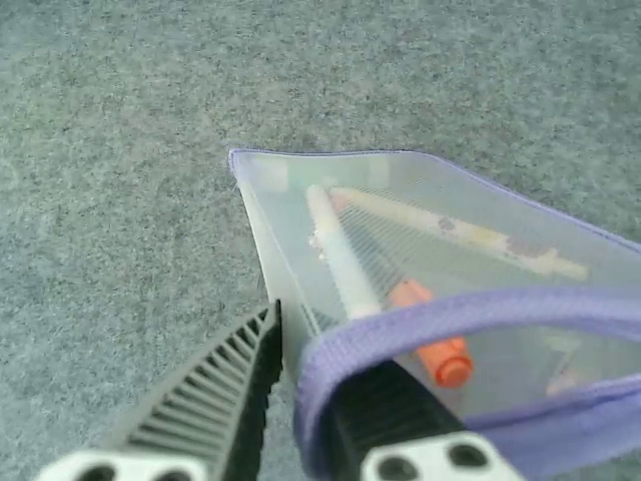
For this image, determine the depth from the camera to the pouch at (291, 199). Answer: 23.1 cm
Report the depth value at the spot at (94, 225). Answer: 28.4 cm
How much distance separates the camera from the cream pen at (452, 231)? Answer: 22.4 cm
